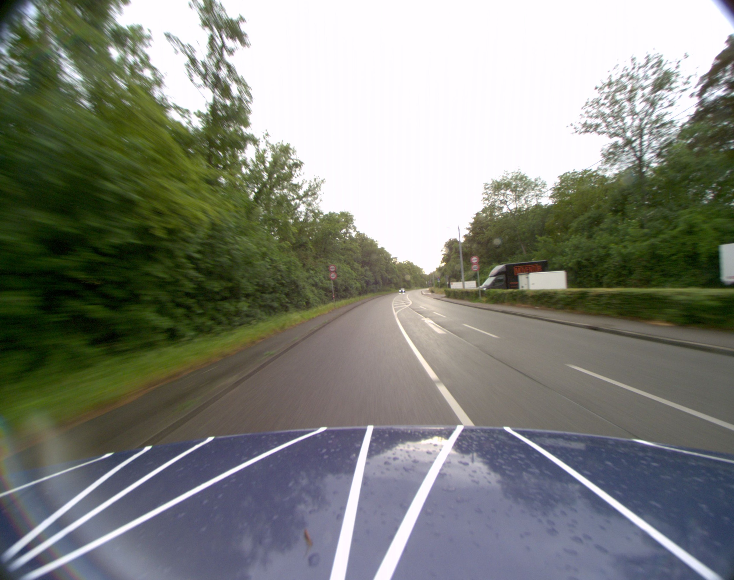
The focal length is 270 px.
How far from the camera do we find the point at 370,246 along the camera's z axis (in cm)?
7019

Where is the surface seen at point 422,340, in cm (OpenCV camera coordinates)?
(174, 162, 840)

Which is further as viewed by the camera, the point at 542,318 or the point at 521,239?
the point at 521,239

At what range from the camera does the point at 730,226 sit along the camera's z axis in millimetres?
17585

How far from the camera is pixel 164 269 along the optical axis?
606 cm

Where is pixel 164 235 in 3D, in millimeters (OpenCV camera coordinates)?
(-4867, -1284, 6458)

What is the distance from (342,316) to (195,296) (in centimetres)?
908

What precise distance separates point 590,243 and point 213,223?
1229 inches

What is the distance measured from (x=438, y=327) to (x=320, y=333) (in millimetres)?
4841

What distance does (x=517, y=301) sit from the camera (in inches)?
631

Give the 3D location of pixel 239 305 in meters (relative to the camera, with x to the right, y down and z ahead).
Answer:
(-5.07, 0.63, 10.61)

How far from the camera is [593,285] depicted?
26.2 metres

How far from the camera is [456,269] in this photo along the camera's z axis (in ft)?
193

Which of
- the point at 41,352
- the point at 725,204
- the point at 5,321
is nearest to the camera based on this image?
the point at 5,321

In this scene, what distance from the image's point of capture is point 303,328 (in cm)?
1166

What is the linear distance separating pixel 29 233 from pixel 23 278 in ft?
3.08

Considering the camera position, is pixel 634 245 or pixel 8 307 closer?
pixel 8 307

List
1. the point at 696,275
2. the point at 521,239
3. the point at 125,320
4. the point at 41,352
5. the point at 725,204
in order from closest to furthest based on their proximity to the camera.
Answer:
the point at 41,352
the point at 125,320
the point at 696,275
the point at 725,204
the point at 521,239

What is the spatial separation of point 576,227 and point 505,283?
15.7 metres

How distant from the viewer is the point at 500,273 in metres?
23.5

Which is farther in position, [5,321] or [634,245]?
[634,245]

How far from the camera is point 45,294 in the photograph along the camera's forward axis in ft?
15.9

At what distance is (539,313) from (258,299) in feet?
44.8
